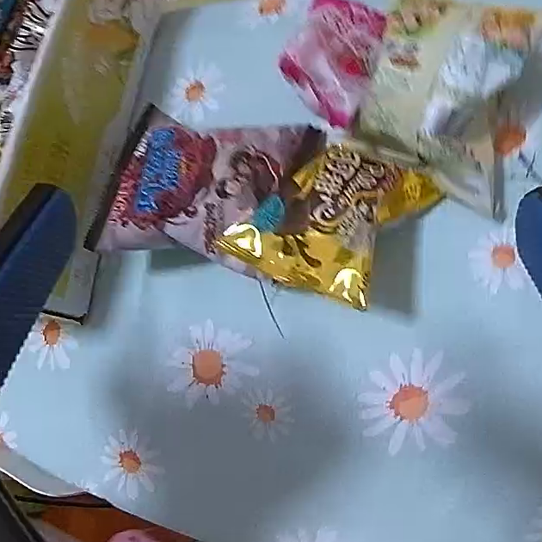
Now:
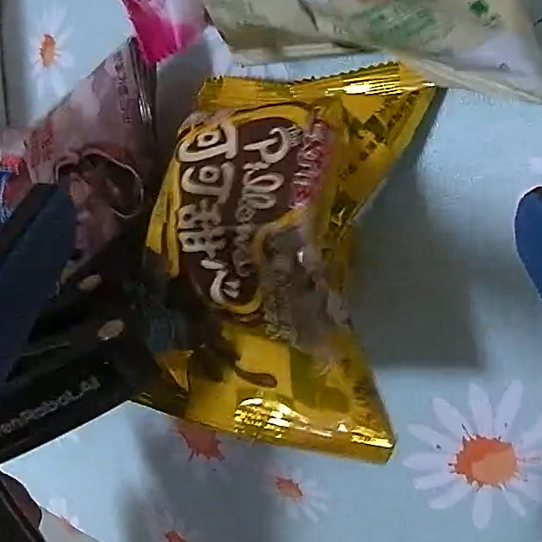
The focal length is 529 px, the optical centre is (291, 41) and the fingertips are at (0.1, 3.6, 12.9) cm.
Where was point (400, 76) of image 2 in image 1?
[427, 182]
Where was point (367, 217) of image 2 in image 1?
[390, 229]
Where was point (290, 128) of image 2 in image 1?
[386, 168]
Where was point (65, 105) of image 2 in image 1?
[255, 130]
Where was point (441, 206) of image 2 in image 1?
[422, 242]
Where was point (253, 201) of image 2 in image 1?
[360, 183]
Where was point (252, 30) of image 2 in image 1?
[383, 137]
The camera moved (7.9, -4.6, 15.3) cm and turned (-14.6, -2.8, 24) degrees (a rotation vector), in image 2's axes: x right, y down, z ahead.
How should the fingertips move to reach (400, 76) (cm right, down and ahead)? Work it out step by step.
Match in image 1: (427, 182)
Lens distortion: small
Without the rotation = (427, 182) rotated by (14.6, 2.8, -24) degrees = (469, -23)
Disparity in y = -23 - 76 = -99 px
Pixels from centre = -23 - 41 = -64 px
Depth = (focal length * move down - pixels from centre * move ahead) / disparity = (529 * (-4.6) - (-64) * 15.3) / (-99) = (-2433.4 - (-979.2)) / (-99) = -1454.2 / (-99) = 14.7 cm
Right of the camera = (x - centre x) * depth / focal length = (400 - 291) * 14.7 / 529 = 3.0 cm
Down from the camera = (y - centre y) * depth / focal length = (76 - 41) * 14.7 / 529 = 1.0 cm
From the fingertips = (right, down, depth) - fingertips = (3.0, 1.0, 14.7) - (0.1, 3.6, 12.9) = (2.9, -2.6, 1.8) cm
Would closing now pinch that exact spot? no
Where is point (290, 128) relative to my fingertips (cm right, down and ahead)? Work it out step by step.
Match in image 1: (386, 168)
Lens distortion: too large to triangulate
Estimated depth: about 14.1 cm
Right of the camera = (x - centre x) * depth / focal length = (290 - 291) * 14.1 / 529 = 0.0 cm
Down from the camera = (y - centre y) * depth / focal length = (128 - 41) * 14.1 / 529 = 2.3 cm
From the fingertips = (right, down, depth) - fingertips = (0.0, 2.3, 14.1) - (0.1, 3.6, 12.9) = (-0.1, -1.3, 1.2) cm
Would closing now pinch that exact spot? maybe
